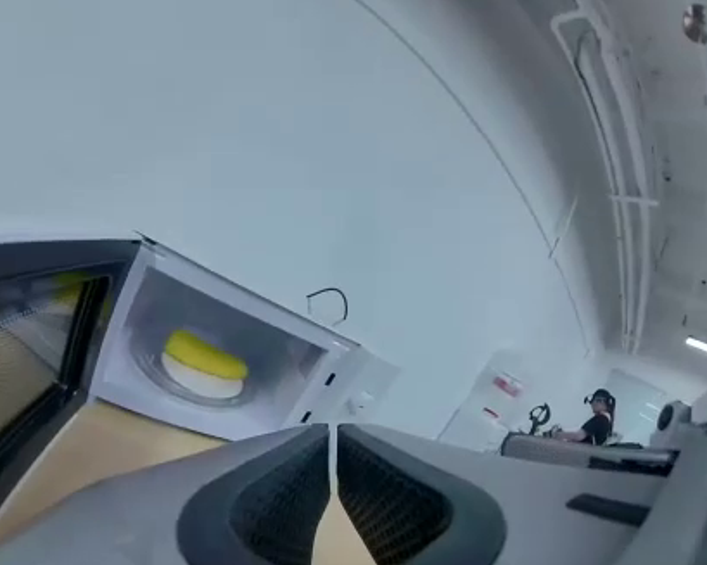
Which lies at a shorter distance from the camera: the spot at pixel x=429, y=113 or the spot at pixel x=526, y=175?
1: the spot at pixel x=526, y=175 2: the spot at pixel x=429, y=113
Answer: 2
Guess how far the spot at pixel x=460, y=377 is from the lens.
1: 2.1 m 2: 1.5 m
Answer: 2
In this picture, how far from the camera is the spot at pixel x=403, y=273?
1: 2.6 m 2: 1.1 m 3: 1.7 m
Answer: 2
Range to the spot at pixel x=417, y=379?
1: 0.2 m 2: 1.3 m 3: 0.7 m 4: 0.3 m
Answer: 2
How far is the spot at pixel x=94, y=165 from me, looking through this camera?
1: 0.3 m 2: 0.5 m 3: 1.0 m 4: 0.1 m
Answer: 2
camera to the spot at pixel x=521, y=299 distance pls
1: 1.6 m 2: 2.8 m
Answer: 1
